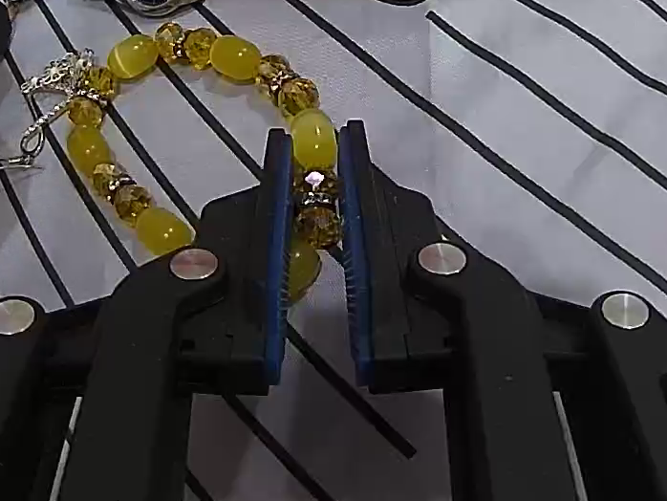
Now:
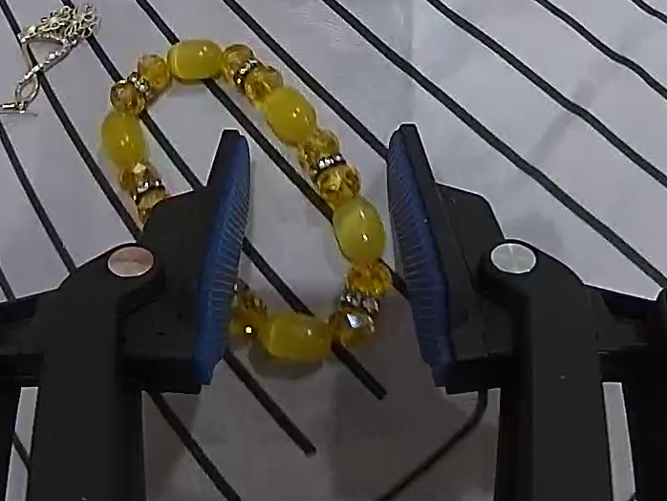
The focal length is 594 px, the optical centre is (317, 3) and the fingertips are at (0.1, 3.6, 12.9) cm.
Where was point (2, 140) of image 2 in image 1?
[9, 196]
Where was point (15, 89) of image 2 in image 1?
[21, 142]
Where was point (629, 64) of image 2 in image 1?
[661, 87]
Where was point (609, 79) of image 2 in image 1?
[641, 105]
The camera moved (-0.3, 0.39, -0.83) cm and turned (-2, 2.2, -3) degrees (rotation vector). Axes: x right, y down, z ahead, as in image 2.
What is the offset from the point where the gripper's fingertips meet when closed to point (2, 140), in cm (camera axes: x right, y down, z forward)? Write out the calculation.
In image 1: (9, 196)
Lens distortion: too large to triangulate
Depth: about 14.4 cm
Right of the camera: about -8.7 cm
Down from the camera: about 3.8 cm
From the fingertips = (right, down, depth) - fingertips = (-8.7, 3.8, 14.4) - (0.1, 3.6, 12.9) = (-8.8, 0.2, 1.5) cm
Would the fingertips close on that exact spot? no
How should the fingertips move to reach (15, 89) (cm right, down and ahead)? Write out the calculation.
In image 1: (21, 142)
Lens distortion: too large to triangulate
Depth: about 15.4 cm
Right of the camera: about -8.7 cm
Down from the camera: about 2.5 cm
From the fingertips = (right, down, depth) - fingertips = (-8.7, 2.5, 15.4) - (0.1, 3.6, 12.9) = (-8.8, -1.1, 2.5) cm
Would the fingertips close on that exact spot? no
